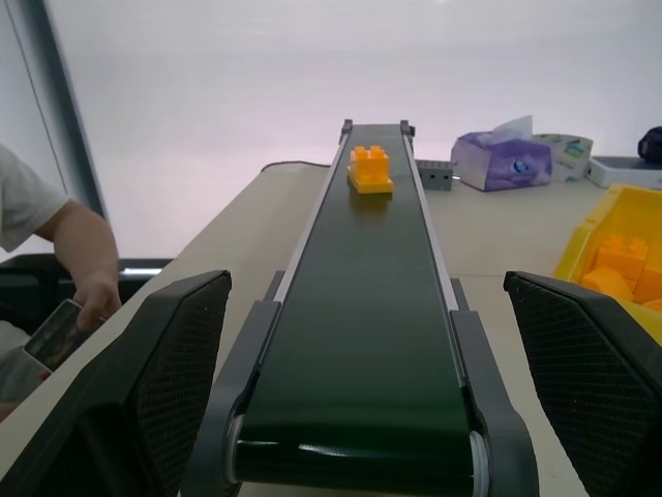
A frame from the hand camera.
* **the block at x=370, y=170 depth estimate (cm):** 37.2
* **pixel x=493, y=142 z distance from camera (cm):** 59.8
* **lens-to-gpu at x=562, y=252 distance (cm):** gpu not found
